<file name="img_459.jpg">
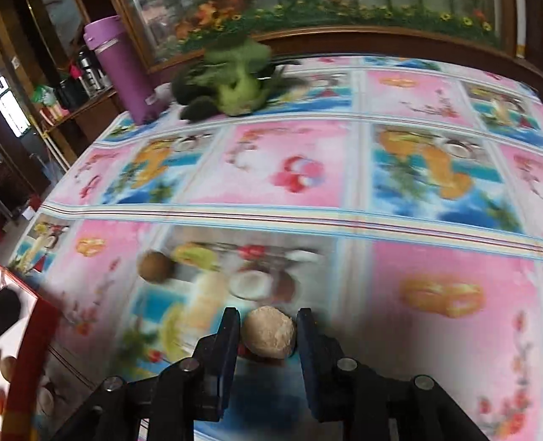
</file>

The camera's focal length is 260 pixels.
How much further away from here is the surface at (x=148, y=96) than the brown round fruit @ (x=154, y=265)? 0.220 m
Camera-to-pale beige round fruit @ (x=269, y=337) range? 0.106 m
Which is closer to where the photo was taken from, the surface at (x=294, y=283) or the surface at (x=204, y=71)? The surface at (x=294, y=283)
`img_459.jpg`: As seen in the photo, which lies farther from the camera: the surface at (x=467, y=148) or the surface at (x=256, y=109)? The surface at (x=256, y=109)
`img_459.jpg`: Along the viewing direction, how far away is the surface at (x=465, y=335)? 0.096 m
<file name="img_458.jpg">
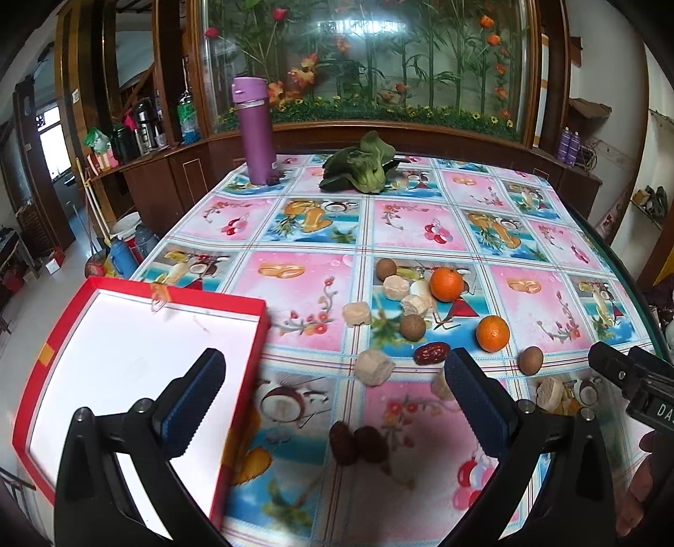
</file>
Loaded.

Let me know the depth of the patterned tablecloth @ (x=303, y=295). 0.254 m
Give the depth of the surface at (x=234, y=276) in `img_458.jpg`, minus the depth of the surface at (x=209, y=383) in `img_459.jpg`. 0.213 m
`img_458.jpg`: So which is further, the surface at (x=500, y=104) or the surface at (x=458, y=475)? The surface at (x=500, y=104)
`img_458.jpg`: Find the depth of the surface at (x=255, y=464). 0.136 m
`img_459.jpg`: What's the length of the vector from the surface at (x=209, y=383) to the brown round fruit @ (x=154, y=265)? 0.103 m
